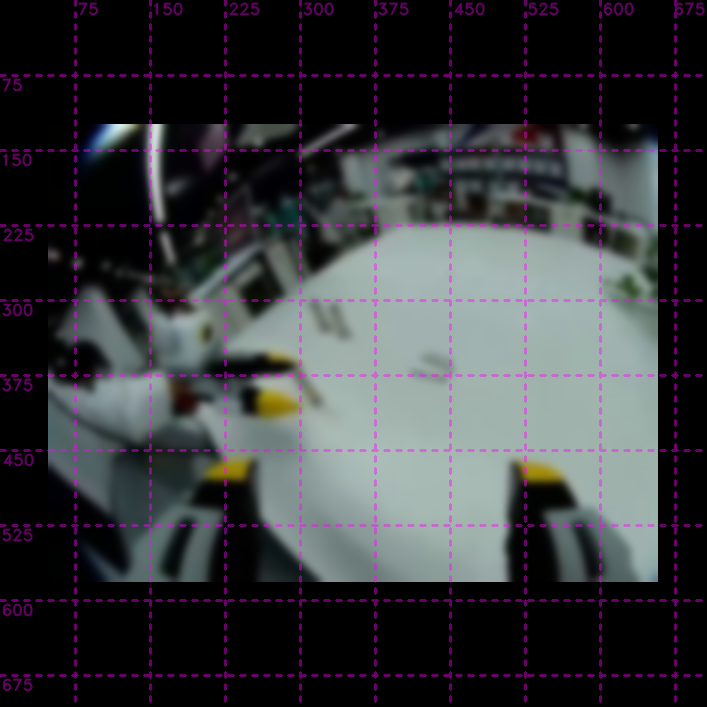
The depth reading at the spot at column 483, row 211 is 352 cm.
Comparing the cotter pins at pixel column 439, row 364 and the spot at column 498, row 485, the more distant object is the cotter pins at pixel column 439, row 364.
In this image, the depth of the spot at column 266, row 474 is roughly 25 cm.
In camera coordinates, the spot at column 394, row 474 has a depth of 20 cm.
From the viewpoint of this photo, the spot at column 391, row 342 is 36 cm away.
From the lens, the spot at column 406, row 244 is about 75 cm away.
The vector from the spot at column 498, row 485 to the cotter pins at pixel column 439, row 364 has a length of 18 cm.
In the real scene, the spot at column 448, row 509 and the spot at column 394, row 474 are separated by 7 cm, point to point.
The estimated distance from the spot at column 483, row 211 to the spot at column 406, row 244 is 458 cm.
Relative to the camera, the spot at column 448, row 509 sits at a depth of 16 cm.
